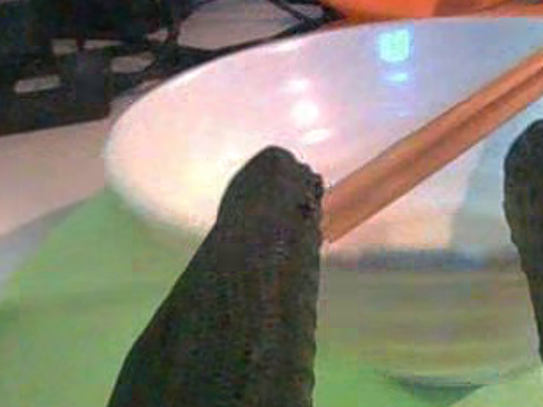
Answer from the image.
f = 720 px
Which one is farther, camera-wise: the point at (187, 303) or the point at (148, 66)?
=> the point at (148, 66)
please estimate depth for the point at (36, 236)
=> 30.6 centimeters
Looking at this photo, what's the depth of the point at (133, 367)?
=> 6.9 centimeters
